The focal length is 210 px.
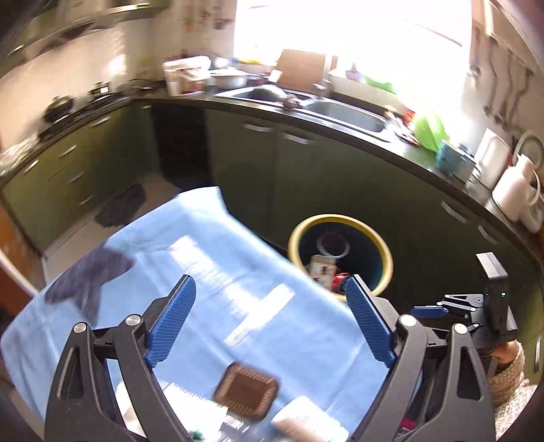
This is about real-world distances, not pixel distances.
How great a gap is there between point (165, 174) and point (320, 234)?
4.805 ft

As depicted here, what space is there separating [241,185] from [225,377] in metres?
0.941

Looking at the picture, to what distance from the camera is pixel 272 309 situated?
28.2 cm

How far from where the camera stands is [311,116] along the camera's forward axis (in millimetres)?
677

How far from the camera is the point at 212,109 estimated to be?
838 mm

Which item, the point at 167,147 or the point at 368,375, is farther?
the point at 167,147

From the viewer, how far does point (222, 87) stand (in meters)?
1.011

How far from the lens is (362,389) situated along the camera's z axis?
0.194m

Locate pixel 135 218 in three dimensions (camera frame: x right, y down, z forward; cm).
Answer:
(-101.2, -2.9, 133.5)

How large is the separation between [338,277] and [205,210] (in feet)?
1.123

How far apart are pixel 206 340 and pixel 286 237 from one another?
2.849 ft

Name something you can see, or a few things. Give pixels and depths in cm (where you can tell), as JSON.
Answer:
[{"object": "white bottle", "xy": [306, 422]}, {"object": "blue cloth", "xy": [211, 272], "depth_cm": 31.6}, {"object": "sink", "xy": [347, 114], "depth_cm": 90.7}]

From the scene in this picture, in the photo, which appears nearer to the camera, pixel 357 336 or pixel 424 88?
pixel 357 336

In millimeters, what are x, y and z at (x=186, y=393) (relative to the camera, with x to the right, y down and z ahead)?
(-106, 216, 182)

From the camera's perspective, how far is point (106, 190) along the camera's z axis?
1319 mm

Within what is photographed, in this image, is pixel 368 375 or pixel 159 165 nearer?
pixel 368 375

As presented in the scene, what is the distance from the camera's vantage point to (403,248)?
2.298ft

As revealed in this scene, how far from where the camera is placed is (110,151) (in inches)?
47.31
